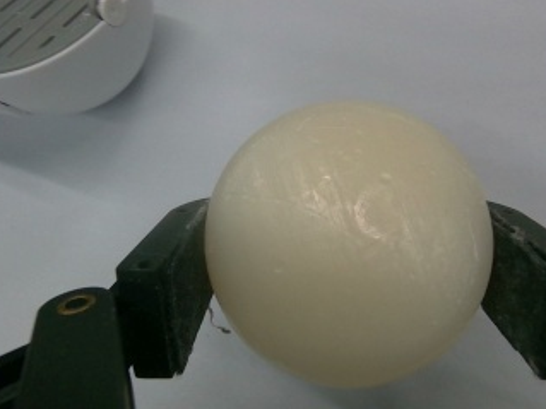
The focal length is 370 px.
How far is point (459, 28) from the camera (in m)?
0.157
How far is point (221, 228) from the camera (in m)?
0.081
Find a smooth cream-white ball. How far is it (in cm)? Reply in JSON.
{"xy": [350, 235], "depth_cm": 7.2}
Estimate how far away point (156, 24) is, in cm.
18.3
